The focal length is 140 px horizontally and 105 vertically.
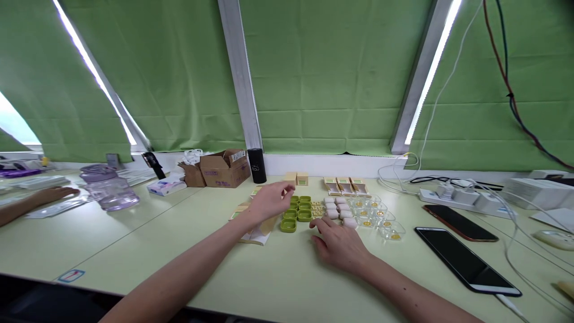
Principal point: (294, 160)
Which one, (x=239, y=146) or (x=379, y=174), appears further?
(x=239, y=146)

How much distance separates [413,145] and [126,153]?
162.8cm

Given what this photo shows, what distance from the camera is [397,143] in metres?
0.725

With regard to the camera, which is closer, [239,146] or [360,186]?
[360,186]

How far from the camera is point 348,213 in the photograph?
17.13 inches

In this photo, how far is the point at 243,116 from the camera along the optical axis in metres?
0.739

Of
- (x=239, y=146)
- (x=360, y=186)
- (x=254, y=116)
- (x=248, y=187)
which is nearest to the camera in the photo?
(x=360, y=186)

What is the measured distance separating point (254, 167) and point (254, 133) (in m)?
0.258

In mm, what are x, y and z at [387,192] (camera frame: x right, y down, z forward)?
(398, 184, 617)

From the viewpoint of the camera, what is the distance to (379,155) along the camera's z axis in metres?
0.748

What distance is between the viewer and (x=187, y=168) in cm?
66.2

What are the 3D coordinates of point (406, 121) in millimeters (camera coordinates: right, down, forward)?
(517, -238, 664)

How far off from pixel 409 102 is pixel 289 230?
2.681ft

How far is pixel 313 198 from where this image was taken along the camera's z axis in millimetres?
554

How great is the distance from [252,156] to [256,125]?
248 mm

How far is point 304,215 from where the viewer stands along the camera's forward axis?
1.506ft

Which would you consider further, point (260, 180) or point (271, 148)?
point (271, 148)

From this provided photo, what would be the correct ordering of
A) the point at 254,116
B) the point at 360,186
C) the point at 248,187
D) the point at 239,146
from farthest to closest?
the point at 239,146
the point at 254,116
the point at 248,187
the point at 360,186

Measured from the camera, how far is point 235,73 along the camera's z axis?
25.37 inches

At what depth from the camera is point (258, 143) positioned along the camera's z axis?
80.5cm

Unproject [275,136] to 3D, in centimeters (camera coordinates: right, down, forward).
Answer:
(-10.9, -17.1, 80.5)

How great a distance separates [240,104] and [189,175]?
1.684 ft

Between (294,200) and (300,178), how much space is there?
15.9 cm
